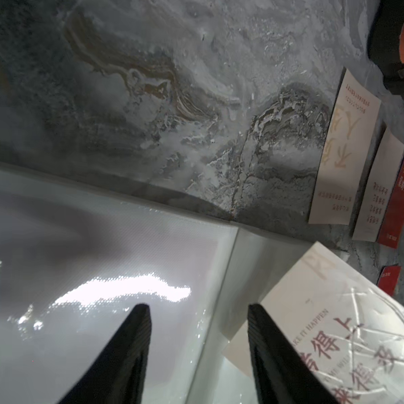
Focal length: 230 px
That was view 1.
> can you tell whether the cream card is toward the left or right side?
Right.
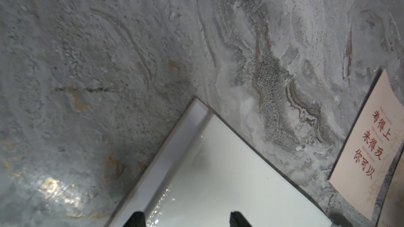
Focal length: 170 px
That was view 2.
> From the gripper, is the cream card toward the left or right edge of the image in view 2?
Right.
